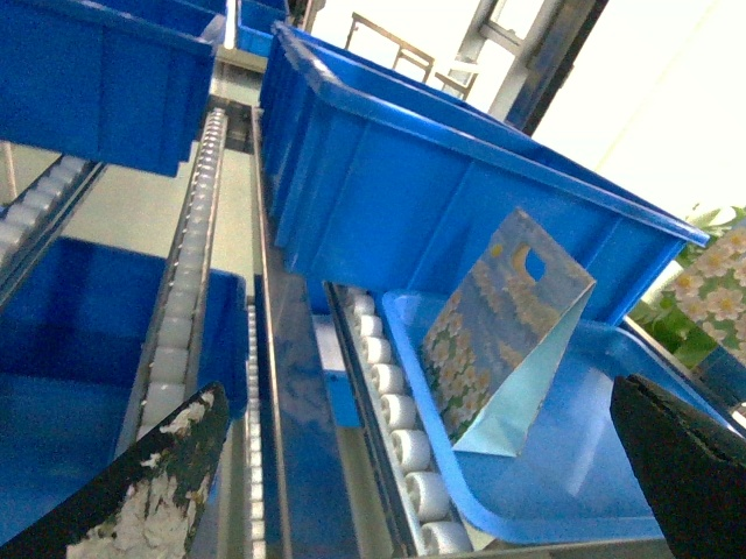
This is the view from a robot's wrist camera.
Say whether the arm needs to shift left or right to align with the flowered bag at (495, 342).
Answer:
right
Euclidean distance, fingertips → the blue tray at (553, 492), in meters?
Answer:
0.298 meters
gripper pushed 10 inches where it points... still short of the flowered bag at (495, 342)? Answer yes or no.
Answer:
no
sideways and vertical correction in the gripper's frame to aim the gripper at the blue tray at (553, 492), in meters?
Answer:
right by 0.116 meters / down by 0.234 meters
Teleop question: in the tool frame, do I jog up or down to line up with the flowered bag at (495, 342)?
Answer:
down
